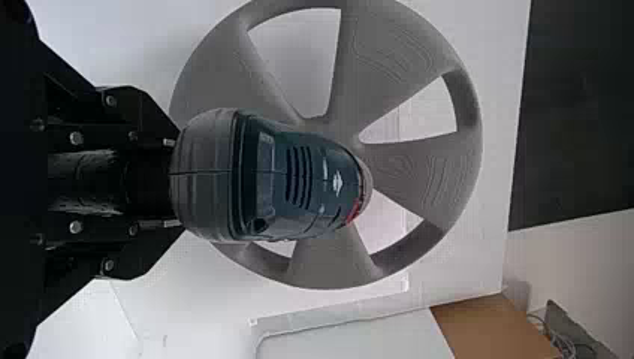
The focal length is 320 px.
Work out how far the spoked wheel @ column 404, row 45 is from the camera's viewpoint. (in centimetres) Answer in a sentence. The spoked wheel @ column 404, row 45 is at a depth of 24.6 centimetres.
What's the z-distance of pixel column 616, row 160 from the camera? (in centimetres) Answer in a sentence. In this image, the depth of pixel column 616, row 160 is roughly 117.8 centimetres.
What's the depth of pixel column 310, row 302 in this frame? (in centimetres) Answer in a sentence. The distance from the camera to pixel column 310, row 302 is 46.0 centimetres.
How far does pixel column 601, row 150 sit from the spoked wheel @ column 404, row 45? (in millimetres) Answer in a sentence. Measured in 3D, the distance from the spoked wheel @ column 404, row 45 to pixel column 601, row 150 is 1322 millimetres.
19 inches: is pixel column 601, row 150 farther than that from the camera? yes
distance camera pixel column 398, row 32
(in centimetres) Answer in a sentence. The distance between the lens and pixel column 398, row 32 is 24.4 centimetres.
